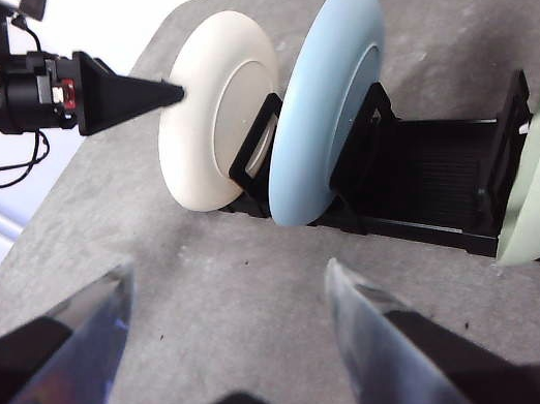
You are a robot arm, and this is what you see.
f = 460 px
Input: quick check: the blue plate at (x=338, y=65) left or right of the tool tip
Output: Right.
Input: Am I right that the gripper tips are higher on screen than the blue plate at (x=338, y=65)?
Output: No.
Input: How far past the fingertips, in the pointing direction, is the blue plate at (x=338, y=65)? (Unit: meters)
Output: 0.190 meters.
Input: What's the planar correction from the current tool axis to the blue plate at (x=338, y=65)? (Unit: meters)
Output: 0.068 meters to the right, 0.035 meters up.
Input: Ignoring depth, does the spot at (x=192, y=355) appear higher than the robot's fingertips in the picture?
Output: No.
